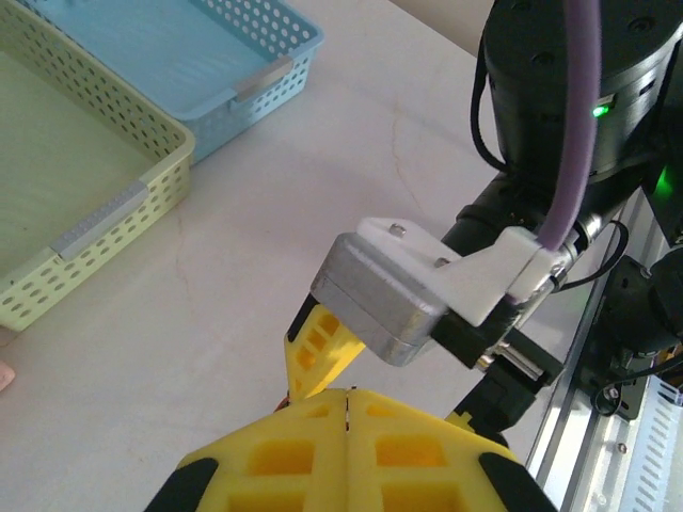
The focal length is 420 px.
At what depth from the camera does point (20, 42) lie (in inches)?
16.48

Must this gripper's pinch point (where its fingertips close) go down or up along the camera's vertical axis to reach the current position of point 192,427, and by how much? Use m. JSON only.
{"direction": "down", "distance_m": 0.101}

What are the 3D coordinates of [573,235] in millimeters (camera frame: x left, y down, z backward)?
(-106, -9, -190)

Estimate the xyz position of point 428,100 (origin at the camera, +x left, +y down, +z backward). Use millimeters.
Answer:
(-119, -213, -578)

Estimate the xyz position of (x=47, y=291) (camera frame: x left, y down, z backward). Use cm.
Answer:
(22.9, 2.8, -32.3)

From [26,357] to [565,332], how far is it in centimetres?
50.7

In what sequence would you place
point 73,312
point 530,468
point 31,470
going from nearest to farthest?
point 31,470
point 73,312
point 530,468

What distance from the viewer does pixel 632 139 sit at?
0.499 ft

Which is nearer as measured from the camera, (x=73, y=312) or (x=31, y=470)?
(x=31, y=470)

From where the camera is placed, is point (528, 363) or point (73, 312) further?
point (73, 312)

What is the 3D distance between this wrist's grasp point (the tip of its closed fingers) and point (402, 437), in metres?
0.024

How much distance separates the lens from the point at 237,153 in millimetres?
463

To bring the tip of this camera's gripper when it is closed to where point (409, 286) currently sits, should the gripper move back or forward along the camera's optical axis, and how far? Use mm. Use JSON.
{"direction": "forward", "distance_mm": 30}

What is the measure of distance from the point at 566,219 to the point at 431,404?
301 millimetres

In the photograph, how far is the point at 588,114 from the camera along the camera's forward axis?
0.111 m

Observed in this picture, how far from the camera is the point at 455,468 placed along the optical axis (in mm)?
61

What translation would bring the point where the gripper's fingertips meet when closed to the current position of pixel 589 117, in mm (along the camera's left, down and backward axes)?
(-65, -72, -18)

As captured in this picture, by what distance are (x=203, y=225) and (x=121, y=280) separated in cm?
8.9

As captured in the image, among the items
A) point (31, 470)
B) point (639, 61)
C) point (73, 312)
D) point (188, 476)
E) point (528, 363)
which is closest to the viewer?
point (188, 476)

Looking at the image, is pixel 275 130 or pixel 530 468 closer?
pixel 530 468

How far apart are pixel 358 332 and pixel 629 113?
11.5cm

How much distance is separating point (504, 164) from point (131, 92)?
0.331 metres

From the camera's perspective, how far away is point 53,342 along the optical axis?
335 millimetres

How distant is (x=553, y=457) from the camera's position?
1.266 feet

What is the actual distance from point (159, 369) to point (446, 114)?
470 mm

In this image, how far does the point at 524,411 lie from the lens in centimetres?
16.3

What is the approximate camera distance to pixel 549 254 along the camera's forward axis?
0.125 meters
